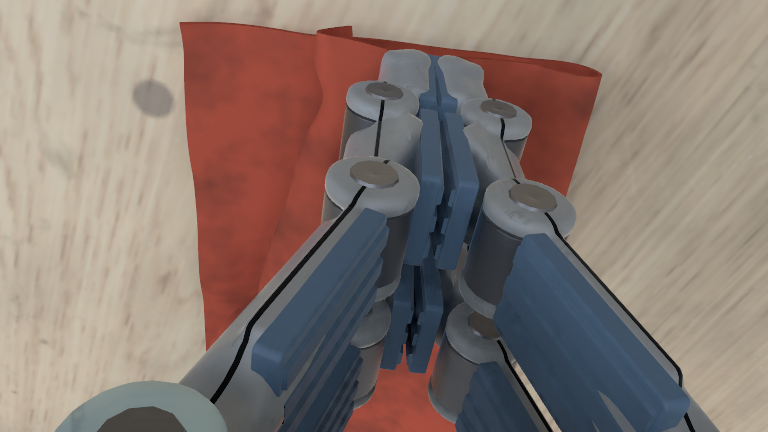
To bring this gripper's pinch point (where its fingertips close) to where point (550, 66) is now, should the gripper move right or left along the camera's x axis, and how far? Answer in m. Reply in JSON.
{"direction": "right", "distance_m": 0.038}

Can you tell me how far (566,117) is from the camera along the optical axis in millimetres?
165

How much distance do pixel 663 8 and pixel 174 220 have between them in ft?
0.52

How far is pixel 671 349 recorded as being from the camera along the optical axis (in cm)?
23.0

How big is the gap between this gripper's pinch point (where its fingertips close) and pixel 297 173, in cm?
3.7

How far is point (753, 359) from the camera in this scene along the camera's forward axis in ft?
0.76

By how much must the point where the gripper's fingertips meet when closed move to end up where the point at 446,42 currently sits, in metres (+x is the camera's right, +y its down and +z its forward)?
(0.009, -0.036, 0.016)

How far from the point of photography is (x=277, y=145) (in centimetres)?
18.2

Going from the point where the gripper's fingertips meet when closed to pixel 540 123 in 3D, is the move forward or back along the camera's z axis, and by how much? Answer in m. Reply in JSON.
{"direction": "forward", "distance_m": 0.021}

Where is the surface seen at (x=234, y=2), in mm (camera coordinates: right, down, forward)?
(-40, -57, 159)

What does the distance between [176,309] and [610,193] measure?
0.517ft

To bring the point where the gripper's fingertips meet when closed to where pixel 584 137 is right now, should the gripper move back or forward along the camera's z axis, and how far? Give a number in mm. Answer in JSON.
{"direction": "forward", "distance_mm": 32}

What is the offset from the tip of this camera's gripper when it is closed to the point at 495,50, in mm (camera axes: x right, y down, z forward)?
(23, -34, 18)

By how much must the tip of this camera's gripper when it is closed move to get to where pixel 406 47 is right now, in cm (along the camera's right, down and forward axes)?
(-0.2, -3.5, 1.6)

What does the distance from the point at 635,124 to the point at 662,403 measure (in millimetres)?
129

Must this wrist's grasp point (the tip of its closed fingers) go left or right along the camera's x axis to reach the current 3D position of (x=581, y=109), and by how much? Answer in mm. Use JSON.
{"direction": "right", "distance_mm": 45}

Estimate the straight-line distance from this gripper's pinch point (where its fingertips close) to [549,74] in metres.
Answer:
0.05

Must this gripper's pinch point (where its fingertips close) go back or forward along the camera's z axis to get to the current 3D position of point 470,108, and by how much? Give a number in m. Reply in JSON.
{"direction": "back", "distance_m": 0.026}

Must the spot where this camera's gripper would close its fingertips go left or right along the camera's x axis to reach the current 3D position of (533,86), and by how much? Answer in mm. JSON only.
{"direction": "right", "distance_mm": 33}

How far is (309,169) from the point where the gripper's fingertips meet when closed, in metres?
0.03
